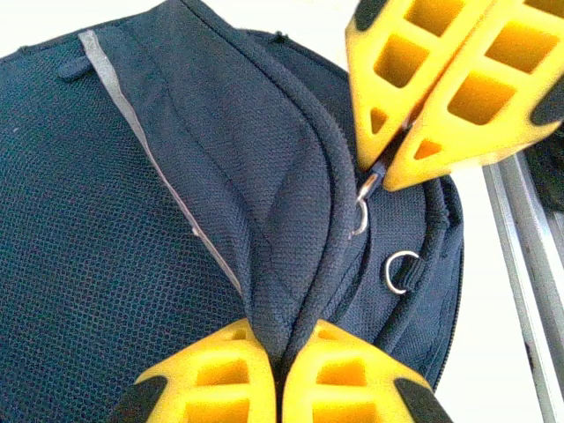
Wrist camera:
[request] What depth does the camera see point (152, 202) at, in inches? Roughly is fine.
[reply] 6 in.
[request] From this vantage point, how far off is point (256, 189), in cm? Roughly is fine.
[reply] 9 cm.
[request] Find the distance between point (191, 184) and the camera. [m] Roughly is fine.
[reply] 0.11 m.
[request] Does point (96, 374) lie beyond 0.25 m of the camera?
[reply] No.
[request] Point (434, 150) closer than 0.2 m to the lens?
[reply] Yes.
